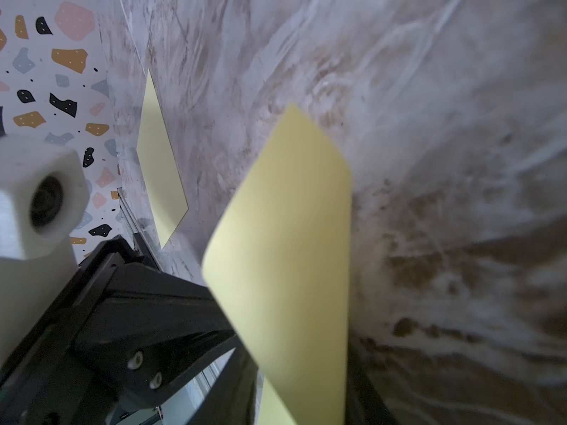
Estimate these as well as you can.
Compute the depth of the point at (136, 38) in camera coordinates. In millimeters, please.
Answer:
The depth is 261 millimeters.
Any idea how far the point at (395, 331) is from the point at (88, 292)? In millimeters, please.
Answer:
It's about 144 millimeters.
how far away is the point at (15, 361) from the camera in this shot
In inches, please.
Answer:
Depth: 4 inches.
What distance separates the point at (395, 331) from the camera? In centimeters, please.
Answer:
Close to 8 centimeters.
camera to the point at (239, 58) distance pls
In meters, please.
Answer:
0.12 meters.
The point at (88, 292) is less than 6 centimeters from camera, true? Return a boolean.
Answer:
false
